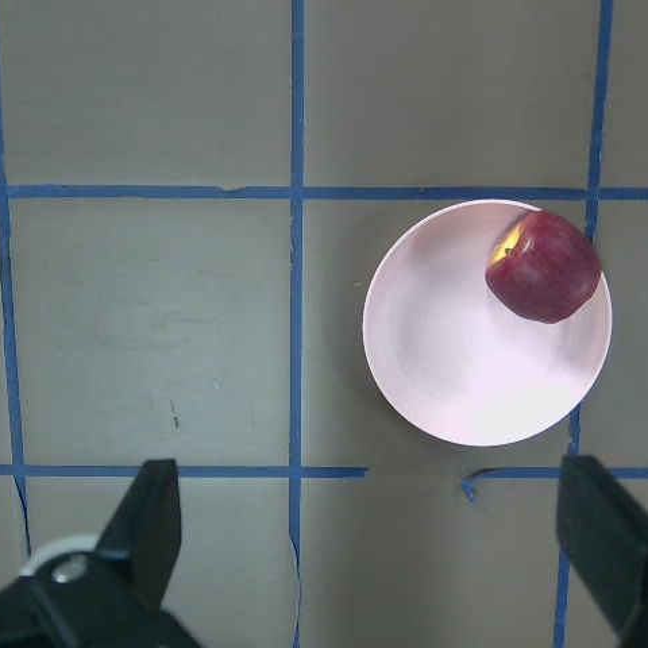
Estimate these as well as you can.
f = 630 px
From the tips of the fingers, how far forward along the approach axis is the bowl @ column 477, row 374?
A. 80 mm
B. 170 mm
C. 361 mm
C
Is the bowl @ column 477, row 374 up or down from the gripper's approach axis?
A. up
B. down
B
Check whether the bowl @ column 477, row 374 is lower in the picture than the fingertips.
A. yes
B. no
B
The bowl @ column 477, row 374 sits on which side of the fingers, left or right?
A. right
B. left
A
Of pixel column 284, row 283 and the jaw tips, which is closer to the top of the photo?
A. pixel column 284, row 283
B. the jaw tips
A
